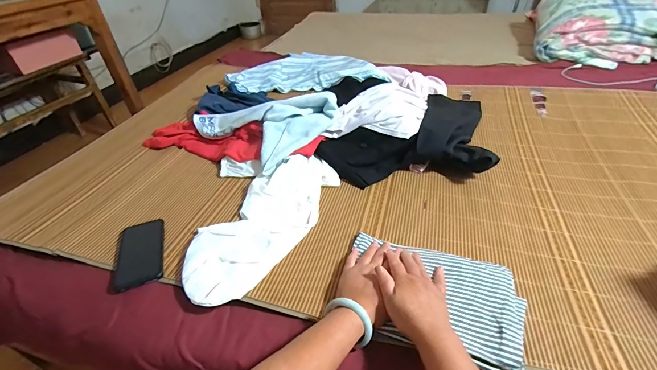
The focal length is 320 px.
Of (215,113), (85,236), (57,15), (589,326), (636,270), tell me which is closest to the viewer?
(589,326)

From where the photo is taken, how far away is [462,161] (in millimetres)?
735

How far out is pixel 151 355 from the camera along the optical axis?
485 mm

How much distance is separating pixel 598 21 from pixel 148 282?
5.260 feet

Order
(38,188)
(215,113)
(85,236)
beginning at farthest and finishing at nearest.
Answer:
(215,113) → (38,188) → (85,236)

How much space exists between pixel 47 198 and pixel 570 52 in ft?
5.680

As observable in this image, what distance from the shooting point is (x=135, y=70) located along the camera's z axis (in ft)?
6.863

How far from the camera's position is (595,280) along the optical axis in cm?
54.6

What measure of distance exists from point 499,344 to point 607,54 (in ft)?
4.371

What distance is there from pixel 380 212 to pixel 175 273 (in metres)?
0.411

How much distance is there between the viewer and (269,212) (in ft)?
2.192

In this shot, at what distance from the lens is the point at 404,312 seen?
1.411 feet

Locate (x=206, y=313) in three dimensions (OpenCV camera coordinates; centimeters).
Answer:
(-19.7, 21.0, 51.8)

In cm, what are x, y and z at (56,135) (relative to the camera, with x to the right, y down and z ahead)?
(-146.1, -26.4, 171.0)

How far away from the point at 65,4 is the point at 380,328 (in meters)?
1.493

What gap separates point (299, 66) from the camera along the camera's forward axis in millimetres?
1260

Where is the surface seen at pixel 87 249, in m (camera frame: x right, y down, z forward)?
(-0.470, 0.125, 0.621)

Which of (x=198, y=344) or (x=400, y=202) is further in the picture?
(x=400, y=202)

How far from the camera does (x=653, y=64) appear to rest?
3.824 ft

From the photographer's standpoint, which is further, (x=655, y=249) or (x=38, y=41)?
(x=38, y=41)

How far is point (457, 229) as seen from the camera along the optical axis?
646 millimetres

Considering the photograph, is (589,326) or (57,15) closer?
(589,326)

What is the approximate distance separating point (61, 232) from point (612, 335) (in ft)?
3.199
